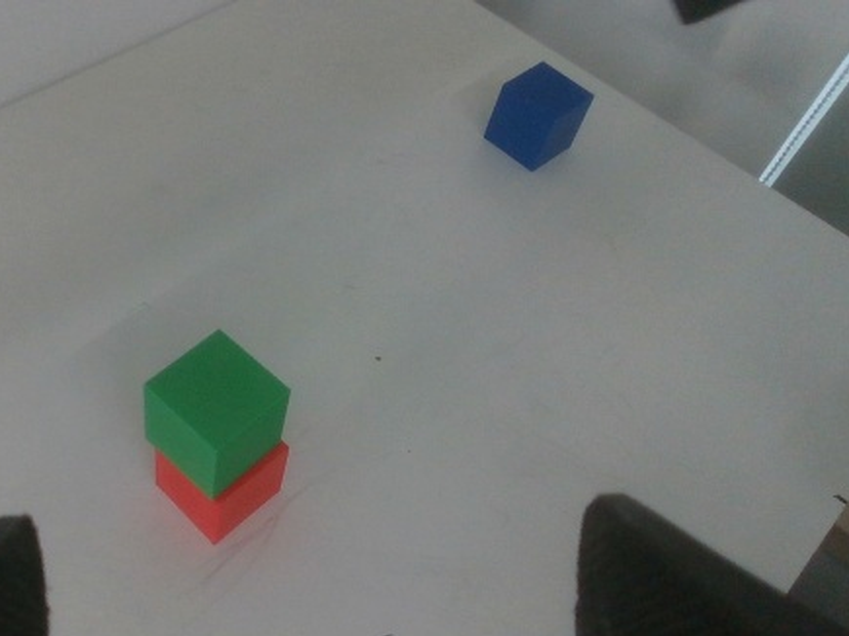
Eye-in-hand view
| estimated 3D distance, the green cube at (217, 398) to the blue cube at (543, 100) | 416 millimetres |
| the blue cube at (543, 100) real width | 69 millimetres |
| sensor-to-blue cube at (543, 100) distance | 682 millimetres |
